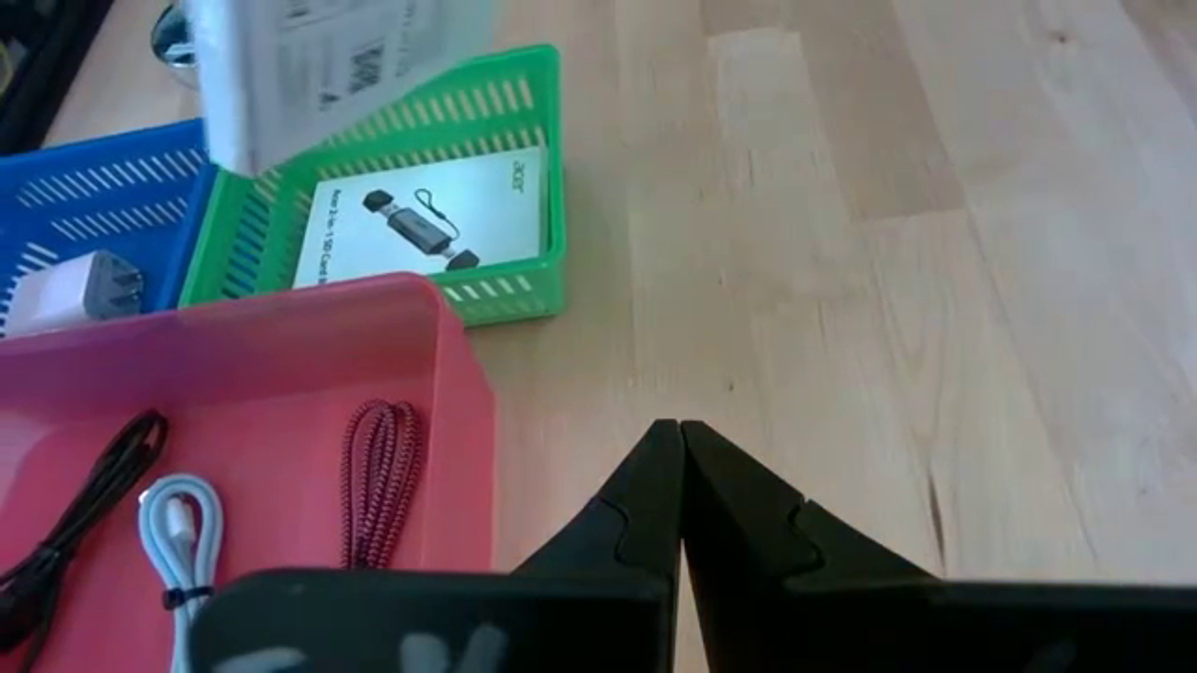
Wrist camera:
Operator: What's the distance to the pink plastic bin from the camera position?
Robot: 26.7 centimeters
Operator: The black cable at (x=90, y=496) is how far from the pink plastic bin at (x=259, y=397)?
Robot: 7.6 centimeters
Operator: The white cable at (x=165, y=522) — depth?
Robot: 23.6 centimeters
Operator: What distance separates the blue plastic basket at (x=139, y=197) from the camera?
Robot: 30.9 centimeters
